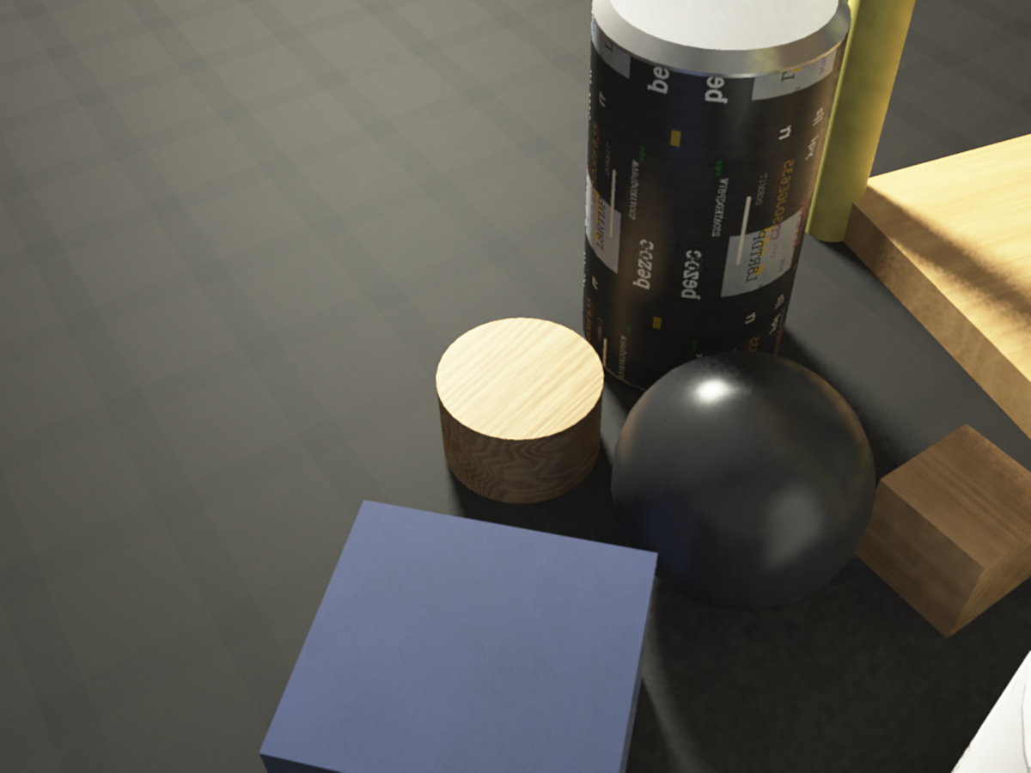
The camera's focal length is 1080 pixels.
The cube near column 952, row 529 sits 267mm from the camera.
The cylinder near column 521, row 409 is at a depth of 303mm.
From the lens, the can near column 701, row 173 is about 277mm away.
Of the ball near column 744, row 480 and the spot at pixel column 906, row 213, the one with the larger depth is the spot at pixel column 906, row 213.
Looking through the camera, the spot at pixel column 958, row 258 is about 361mm away.
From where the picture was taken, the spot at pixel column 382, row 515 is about 246mm away.
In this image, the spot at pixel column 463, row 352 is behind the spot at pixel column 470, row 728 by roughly 108mm.
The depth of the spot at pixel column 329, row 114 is 461mm.
